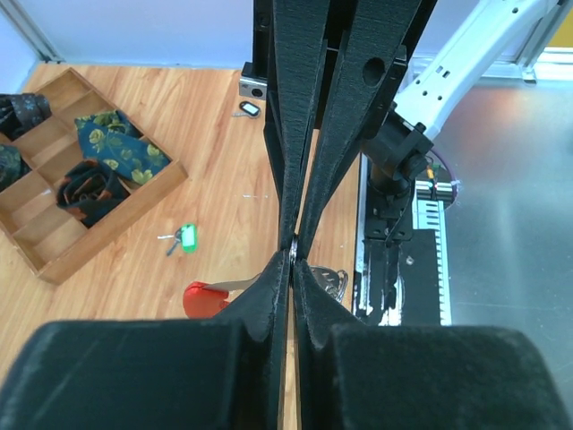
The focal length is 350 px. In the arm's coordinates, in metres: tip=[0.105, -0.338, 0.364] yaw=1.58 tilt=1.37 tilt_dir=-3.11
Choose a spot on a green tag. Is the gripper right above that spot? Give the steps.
Green tag: at (188, 230)
Spot straight below the gripper: (316, 360)
Gap right in the image ~ -0.197 m
Gap up in the image ~ 0.185 m
Image right, in the arm's axes = (cos(yaw), sin(yaw)) = (cos(1.58), sin(1.58)) = (-0.009, 1.000)
Image up, in the arm's axes = (-sin(yaw), cos(yaw)) = (-1.000, -0.009)
Move = gap right * image right + gap up * image up = -0.197 * (-0.009, 1.000) + 0.185 * (-1.000, -0.009) = (-0.183, -0.199) m
Target = tip + move = (0.105, -0.338) + (-0.183, -0.199) = (-0.078, -0.537) m
Distance to move = sqrt((-0.183)**2 + (-0.199)**2) = 0.270 m
Lined up (within 0.02 m)? 0.270 >= 0.02, so no
